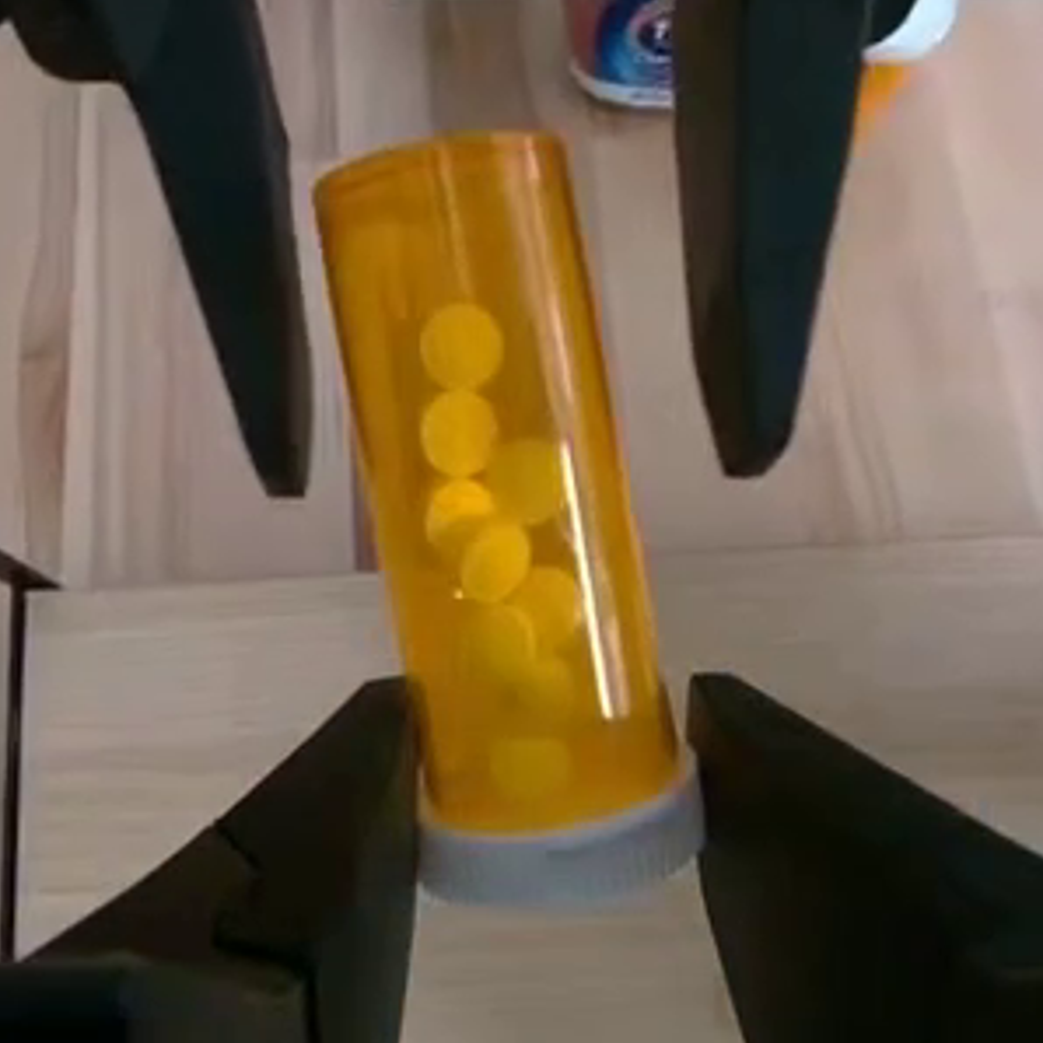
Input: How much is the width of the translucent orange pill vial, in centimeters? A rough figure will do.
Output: 2 cm
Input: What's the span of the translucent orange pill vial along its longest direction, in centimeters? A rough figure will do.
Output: 7 cm
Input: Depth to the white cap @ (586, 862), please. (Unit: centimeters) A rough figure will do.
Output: 9 cm
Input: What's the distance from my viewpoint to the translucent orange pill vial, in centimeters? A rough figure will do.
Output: 9 cm
